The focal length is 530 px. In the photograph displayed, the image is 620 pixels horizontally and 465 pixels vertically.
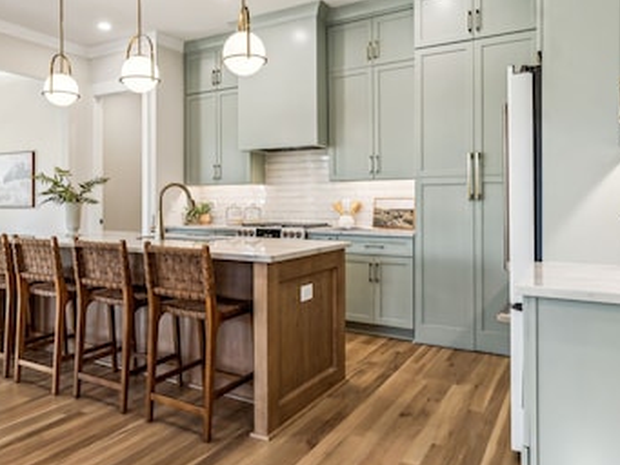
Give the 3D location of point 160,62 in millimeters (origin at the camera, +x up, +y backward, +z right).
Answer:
(1818, -5421, -1603)

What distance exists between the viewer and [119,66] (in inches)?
226

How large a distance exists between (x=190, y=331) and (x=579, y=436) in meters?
2.15

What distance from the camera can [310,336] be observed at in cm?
300

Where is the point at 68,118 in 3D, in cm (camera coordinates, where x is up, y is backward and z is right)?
(128, -565, -274)

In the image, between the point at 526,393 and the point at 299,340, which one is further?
the point at 299,340

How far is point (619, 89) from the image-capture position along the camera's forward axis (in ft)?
7.03

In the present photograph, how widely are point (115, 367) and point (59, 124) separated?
4.20 metres

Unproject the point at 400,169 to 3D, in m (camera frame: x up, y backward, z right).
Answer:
(0.55, -4.67, 0.76)

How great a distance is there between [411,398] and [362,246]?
1.67 metres

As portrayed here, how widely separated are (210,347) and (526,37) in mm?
3190

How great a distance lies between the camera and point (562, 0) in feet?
7.26

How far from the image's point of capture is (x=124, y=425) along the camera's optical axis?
2640 mm

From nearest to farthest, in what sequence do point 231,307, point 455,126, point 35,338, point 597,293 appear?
point 597,293
point 231,307
point 35,338
point 455,126

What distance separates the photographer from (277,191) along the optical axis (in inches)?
220

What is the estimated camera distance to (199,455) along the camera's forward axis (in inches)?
94.1

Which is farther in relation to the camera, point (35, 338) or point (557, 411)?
point (35, 338)

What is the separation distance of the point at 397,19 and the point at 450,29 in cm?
65

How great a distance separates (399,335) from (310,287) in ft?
6.11

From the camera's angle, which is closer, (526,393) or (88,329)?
(526,393)

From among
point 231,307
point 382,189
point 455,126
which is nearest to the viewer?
point 231,307

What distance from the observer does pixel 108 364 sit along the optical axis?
3540 mm

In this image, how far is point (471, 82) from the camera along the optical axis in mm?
4155
